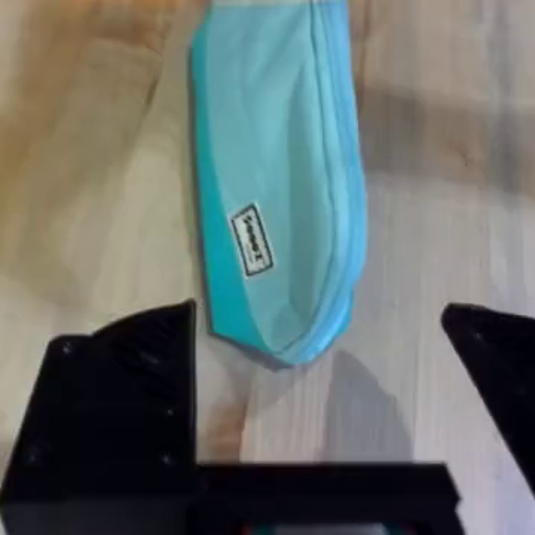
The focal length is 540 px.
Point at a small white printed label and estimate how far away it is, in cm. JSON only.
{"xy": [244, 222], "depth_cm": 26.2}
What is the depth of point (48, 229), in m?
0.293
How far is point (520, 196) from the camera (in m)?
0.358
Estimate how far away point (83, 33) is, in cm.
34.4
